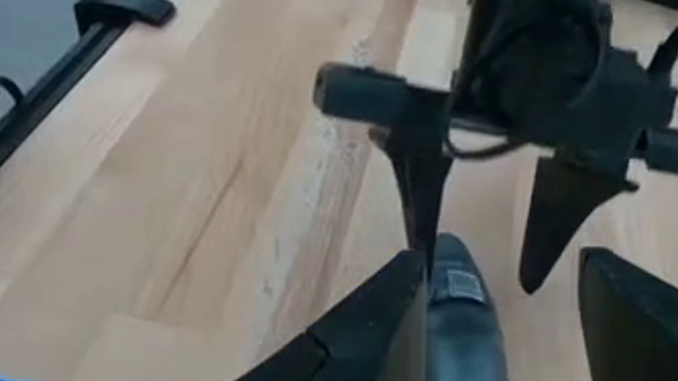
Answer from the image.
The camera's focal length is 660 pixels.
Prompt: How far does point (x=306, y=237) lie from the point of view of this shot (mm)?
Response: About 361 millimeters.

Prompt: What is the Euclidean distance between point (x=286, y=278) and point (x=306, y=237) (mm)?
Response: About 29 millimeters.

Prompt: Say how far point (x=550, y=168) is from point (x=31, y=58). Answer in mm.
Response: About 1693 millimeters.

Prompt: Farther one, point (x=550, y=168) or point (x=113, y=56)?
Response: Point (x=113, y=56).

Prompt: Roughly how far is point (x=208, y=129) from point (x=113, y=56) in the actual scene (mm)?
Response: About 91 millimeters.

